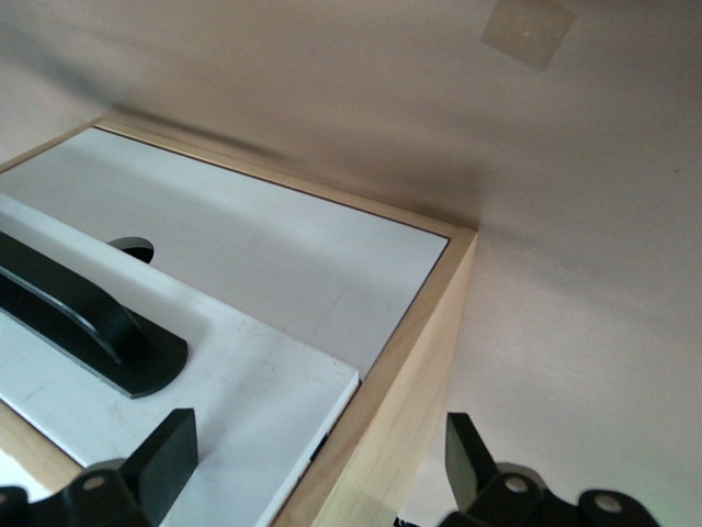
> What's the length of the vector from the spot at column 82, row 165 to the spot at column 414, row 434, in cm? No need to be exact. Format: JSON
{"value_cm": 29}
> Compute the depth of the spot at column 414, row 434 in camera coordinates. In cm, please. No need to be exact. Format: JSON
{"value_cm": 28}
> The spot at column 180, row 188 and the spot at column 312, row 428: which one is nearer to the camera? Format: JSON
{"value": "spot at column 312, row 428"}
> Can you tell how far the spot at column 234, row 176 is from the camera, in cm? No need to be exact. Format: JSON
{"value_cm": 28}
> Compute the depth of the spot at column 215, row 391 in camera coordinates. In cm, please. No need to be exact. Format: JSON
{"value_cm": 17}
> please estimate depth for the spot at column 82, row 165
In cm, please. No need to be exact. Format: JSON
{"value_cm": 29}
> Tell me the distance between the camera and the spot at column 313, row 311. In cm, please. No need to be exact. Format: JSON
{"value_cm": 20}
